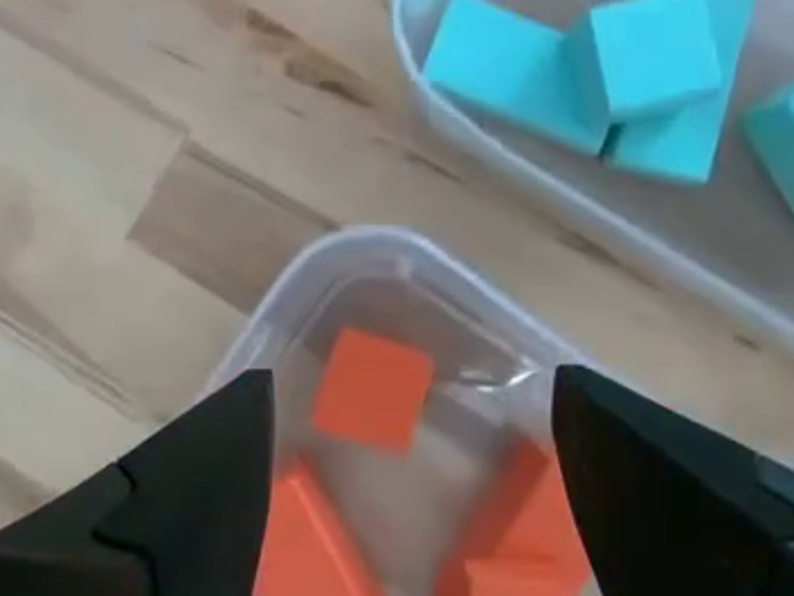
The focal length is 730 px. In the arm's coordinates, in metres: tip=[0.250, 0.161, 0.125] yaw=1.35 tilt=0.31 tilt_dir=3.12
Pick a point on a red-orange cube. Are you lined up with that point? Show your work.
Red-orange cube: pixel (376, 378)
Going straight down, the gripper lands at: (412, 304)
Offset right in the picture ≈ -0.011 m
Offset up in the picture ≈ -0.018 m
Picture right, in the arm's axes = (cos(yaw), sin(yaw)) = (cos(1.35), sin(1.35)) = (0.219, 0.976)
Picture up, in the arm's axes = (-sin(yaw), cos(yaw)) = (-0.976, 0.219)
Move = offset right · picture right + offset up · picture up = -0.011 · (0.219, 0.976) + (-0.018) · (-0.976, 0.219) = (0.015, -0.015) m
Goal = tip + move = (0.250, 0.161) + (0.015, -0.015) = (0.265, 0.146) m
Distance to move = √(0.015² + (-0.015)²) = 0.021 m
Lined up (within 0.02 m)? 0.021 ≥ 0.02, so no
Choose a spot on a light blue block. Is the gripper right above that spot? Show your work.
Light blue block: pixel (498, 66)
Going straight down, the gripper lands at: (412, 304)
Offset right in the picture ≈ 0.025 m
Offset up in the picture ≈ 0.075 m
Picture right, in the arm's axes = (cos(yaw), sin(yaw)) = (cos(1.35), sin(1.35)) = (0.219, 0.976)
Picture up, in the arm's axes = (-sin(yaw), cos(yaw)) = (-0.976, 0.219)
Move = offset right · picture right + offset up · picture up = 0.025 · (0.219, 0.976) + 0.075 · (-0.976, 0.219) = (-0.068, 0.041) m
Goal = tip + move = (0.250, 0.161) + (-0.068, 0.041) = (0.182, 0.202) m
Distance to move = √((-0.068)² + 0.041²) = 0.079 m
Lined up (within 0.02 m)? 0.079 ≥ 0.02, so no
